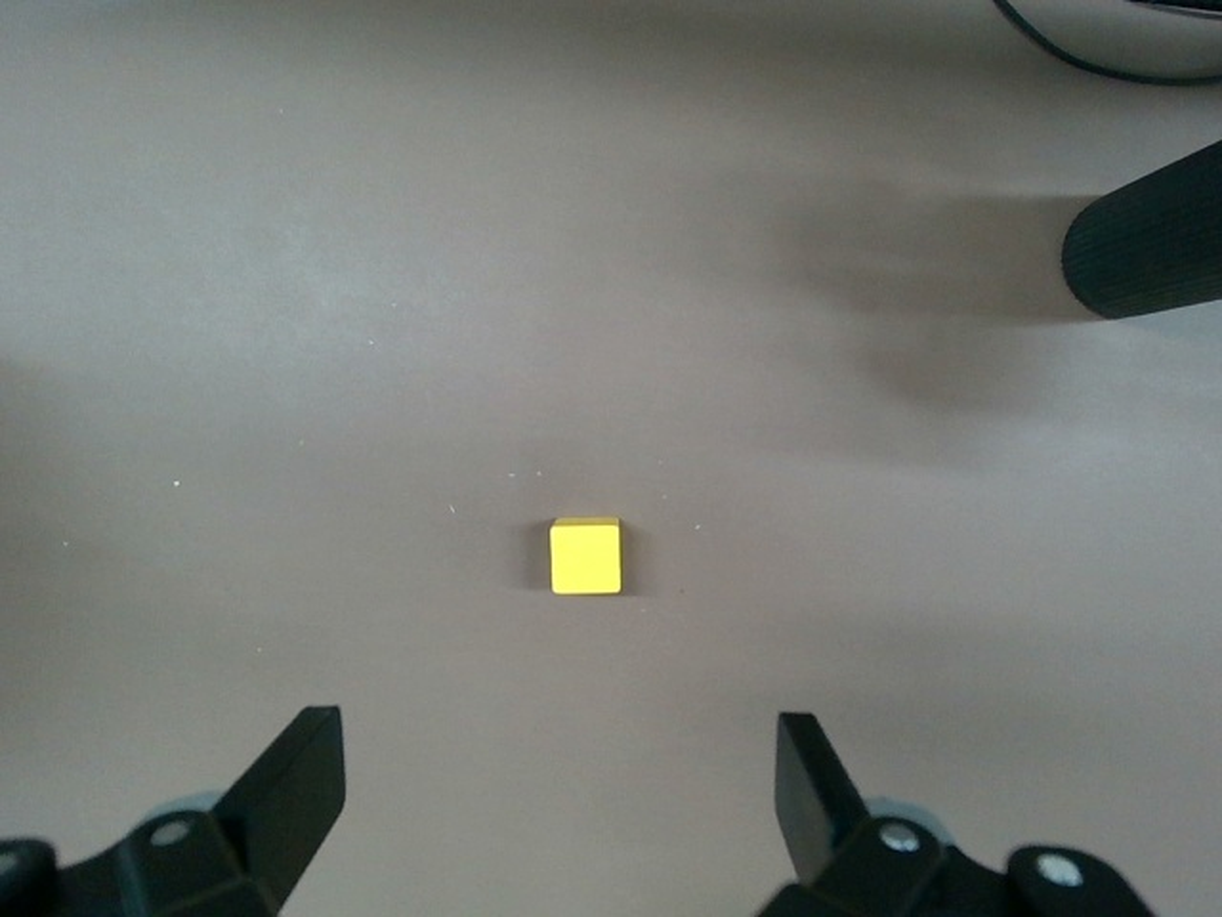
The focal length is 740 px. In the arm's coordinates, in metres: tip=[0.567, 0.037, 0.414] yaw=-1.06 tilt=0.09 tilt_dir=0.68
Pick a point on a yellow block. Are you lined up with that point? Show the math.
Yellow block: pixel (583, 545)
Going straight down, the gripper lands at: (604, 529)
Offset right in the image ≈ -0.015 m
Offset up in the image ≈ -0.011 m
Image right, in the arm's axes = (cos(yaw), sin(yaw)) = (cos(-1.06), sin(-1.06)) = (0.489, -0.872)
Image up, in the arm's axes = (-sin(yaw), cos(yaw)) = (0.872, 0.489)
Move = offset right * image right + offset up * image up = -0.015 * (0.489, -0.872) + (-0.011) * (0.872, 0.489) = (-0.017, 0.008) m
Target = tip + move = (0.567, 0.037) + (-0.017, 0.008) = (0.550, 0.045) m
Distance to move = sqrt((-0.017)^2 + 0.008^2) = 0.019 m
Lined up (within 0.02 m)? 0.019 < 0.02, so yes
